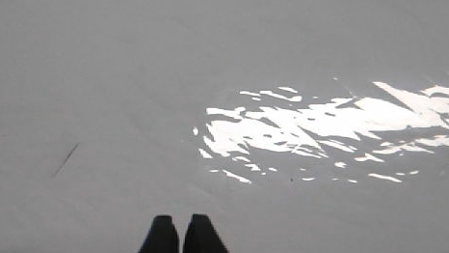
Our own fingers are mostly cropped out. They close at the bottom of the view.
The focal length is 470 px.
Given the gripper's current pointing direction, how far ahead of the fingertips is the short thin dark scratch @ (66, 159)? I need it in meters. Tell me briefly.
Answer:
Something like 0.081 m.
quick check: the short thin dark scratch @ (66, 159) left or right of the tool tip
Tell me briefly.
Answer:
Left, judging by the image.
